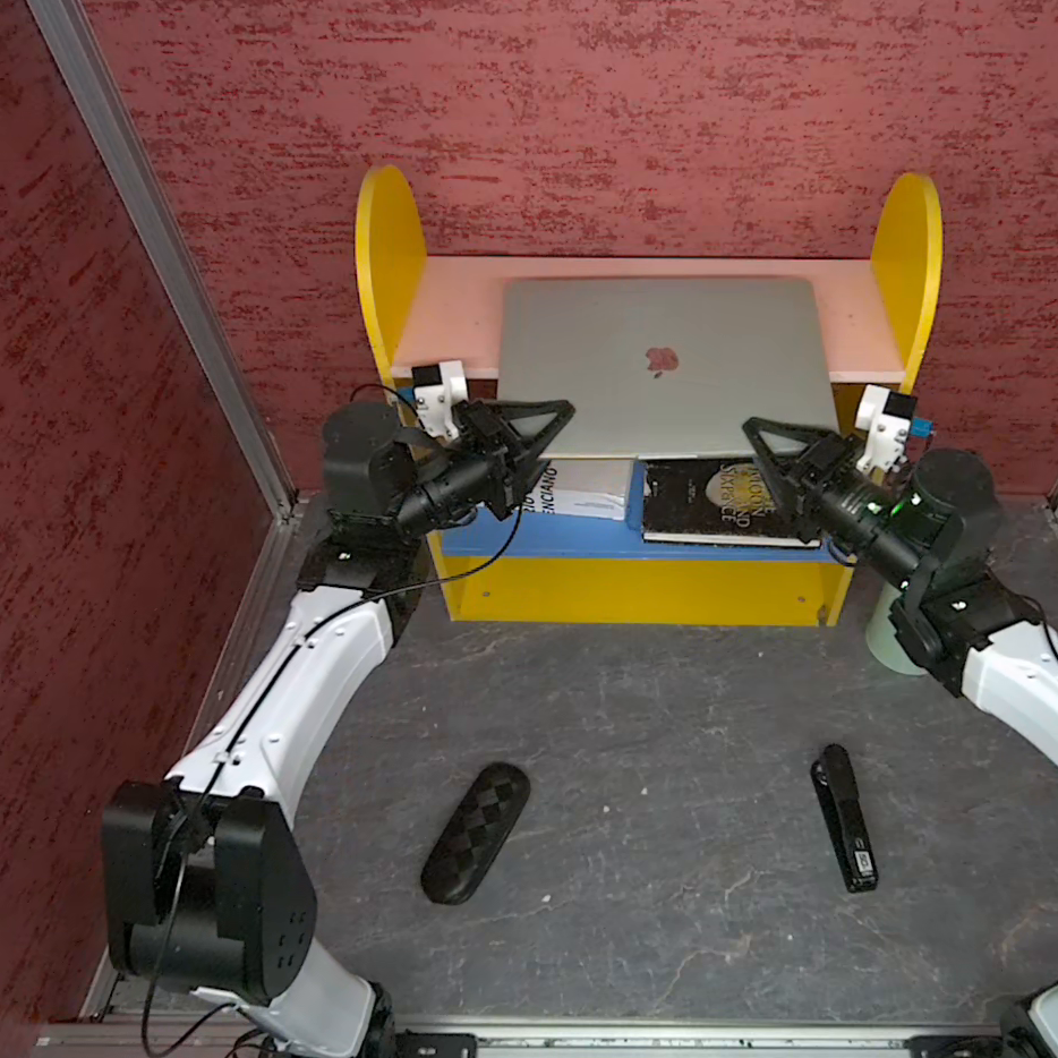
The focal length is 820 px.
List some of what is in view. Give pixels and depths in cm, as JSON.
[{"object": "black stapler", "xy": [834, 770], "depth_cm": 90.1}, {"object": "black glasses case", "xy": [481, 825], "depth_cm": 87.5}, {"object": "white book", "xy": [574, 502], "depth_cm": 99.8}]
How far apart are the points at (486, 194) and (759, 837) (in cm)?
77.3
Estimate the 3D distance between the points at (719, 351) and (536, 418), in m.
0.193
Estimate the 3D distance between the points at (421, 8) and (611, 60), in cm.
18.2
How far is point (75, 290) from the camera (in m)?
0.816
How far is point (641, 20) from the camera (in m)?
0.777
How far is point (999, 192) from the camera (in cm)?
91.1
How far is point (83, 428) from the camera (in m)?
0.827
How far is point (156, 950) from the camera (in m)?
0.452
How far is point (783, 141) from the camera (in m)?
0.866
